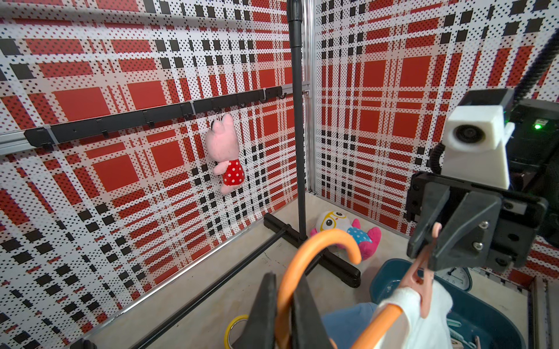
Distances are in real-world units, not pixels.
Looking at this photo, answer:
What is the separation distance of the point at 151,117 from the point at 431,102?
72.5cm

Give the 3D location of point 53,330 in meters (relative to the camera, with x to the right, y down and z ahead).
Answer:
(-0.552, 0.357, 0.472)

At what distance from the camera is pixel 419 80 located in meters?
0.551

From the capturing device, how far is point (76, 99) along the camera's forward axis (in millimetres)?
384

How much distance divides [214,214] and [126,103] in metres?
0.403

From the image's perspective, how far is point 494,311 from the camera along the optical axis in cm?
40.0

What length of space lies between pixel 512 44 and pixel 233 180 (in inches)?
27.82

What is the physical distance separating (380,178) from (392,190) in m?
0.056

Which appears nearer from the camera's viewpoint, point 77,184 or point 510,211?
point 510,211

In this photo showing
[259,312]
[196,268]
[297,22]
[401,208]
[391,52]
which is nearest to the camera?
[259,312]

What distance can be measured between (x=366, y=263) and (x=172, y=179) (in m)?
0.615

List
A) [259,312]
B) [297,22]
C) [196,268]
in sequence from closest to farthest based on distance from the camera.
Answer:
[259,312] → [297,22] → [196,268]

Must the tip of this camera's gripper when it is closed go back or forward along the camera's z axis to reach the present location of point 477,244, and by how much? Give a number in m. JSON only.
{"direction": "forward", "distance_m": 0.073}

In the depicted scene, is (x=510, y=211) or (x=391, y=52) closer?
(x=510, y=211)

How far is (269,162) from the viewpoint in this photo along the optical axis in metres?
0.805

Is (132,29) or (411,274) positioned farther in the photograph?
(132,29)

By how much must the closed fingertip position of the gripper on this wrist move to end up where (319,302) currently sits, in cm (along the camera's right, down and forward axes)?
(9.6, 26.3, 40.9)

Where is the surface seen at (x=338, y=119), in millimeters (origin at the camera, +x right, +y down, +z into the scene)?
(224, -197, 780)

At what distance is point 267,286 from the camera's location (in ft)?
0.269

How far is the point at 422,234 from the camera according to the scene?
0.172 metres

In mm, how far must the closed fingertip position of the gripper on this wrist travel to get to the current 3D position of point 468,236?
181

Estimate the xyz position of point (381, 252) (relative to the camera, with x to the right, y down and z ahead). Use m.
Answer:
(0.312, 0.236, 0.618)

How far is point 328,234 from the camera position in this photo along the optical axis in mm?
87

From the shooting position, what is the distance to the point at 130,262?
0.550 m

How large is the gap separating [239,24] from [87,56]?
0.364 meters

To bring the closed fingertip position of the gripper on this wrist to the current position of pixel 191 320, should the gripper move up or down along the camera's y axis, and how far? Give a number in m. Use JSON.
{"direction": "down", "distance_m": 0.299}

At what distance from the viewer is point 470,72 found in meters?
0.474
